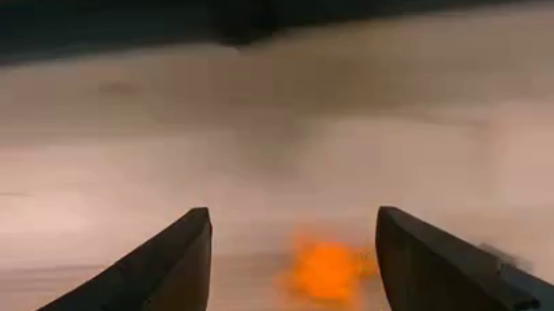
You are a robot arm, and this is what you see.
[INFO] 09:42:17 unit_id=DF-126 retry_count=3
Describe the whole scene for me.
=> A blurry close-up shows a pale, brownish surface with a dark band running along the top. Two dark gripper fingers reach in from the bottom, and a bright orange object lies between them.
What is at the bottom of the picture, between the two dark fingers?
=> A blurry bright orange object
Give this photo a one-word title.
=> Blur
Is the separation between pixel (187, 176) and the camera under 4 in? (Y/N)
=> N
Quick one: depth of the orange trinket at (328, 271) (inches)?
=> 4.9 in
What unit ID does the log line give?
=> The unit ID in the log line is DF-126.
